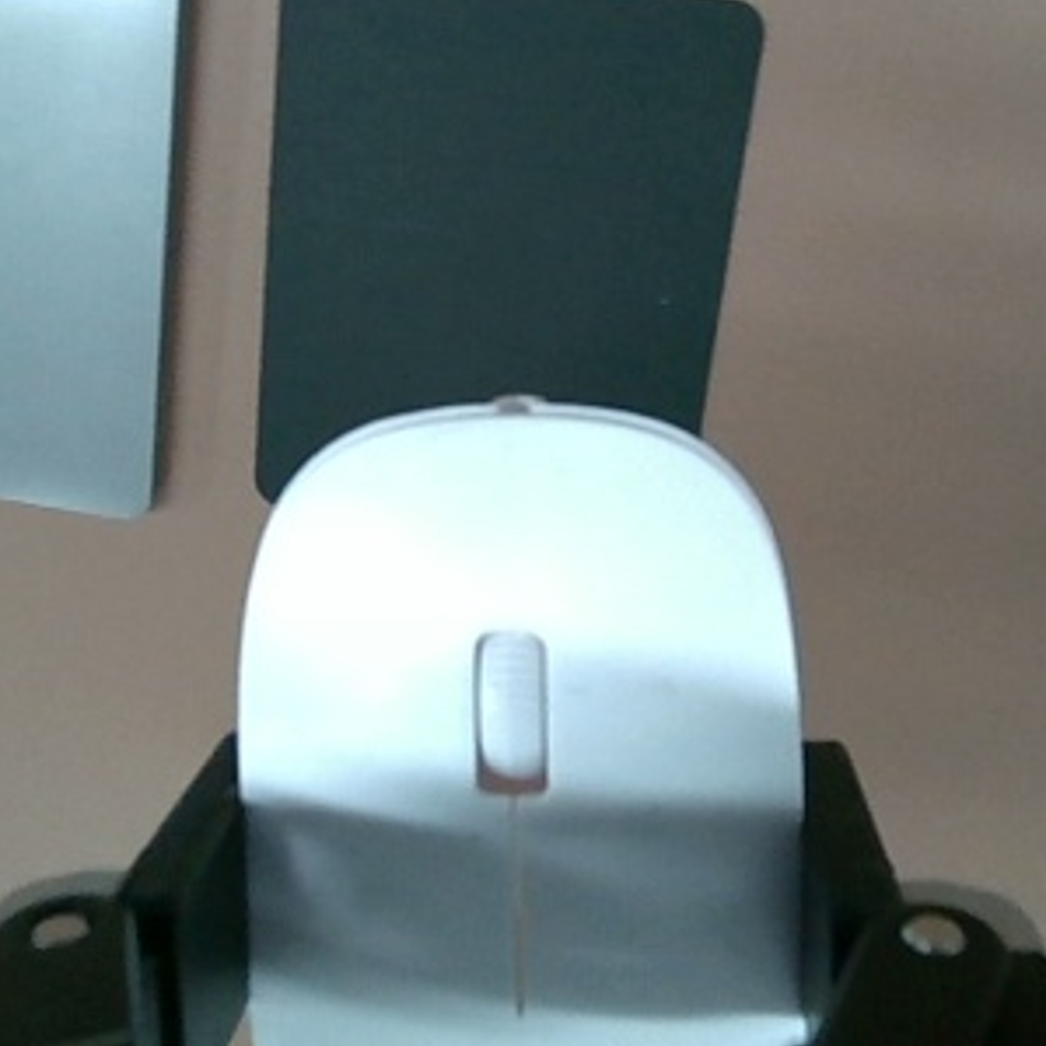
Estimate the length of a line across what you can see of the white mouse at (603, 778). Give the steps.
Actual span ≈ 6.0 cm
Opposite edges: (243, 782), (799, 776)
Span in the image = √((799 − 243)² + (782 − 776)²) = 556 px
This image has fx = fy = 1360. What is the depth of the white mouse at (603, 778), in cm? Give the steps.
Distance = focal length × actual span / span in the image = 1360 × 6.0 / 556 = 14.7 cm
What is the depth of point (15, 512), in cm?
51.8
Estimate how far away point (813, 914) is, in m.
0.13
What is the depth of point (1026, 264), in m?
0.48
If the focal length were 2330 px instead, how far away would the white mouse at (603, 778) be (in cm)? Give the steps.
Distance = focal length × actual span / span in the image = 2330 × 6.0 / 556 = 25.1 cm
